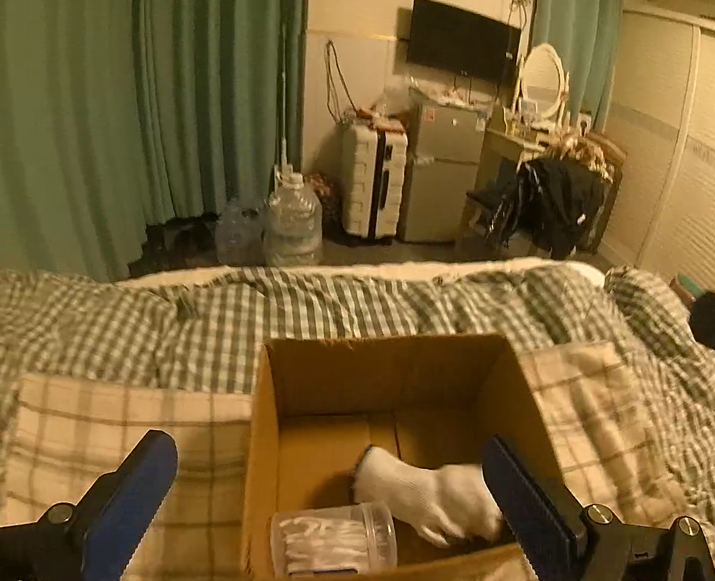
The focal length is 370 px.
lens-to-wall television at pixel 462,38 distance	1749 millimeters
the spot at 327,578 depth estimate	154 millimeters
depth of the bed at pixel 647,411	331 millimeters
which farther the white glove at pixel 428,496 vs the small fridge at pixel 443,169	the small fridge
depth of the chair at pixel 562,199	1223 millimeters
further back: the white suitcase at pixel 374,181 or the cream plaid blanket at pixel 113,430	the white suitcase
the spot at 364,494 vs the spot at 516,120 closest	the spot at 364,494
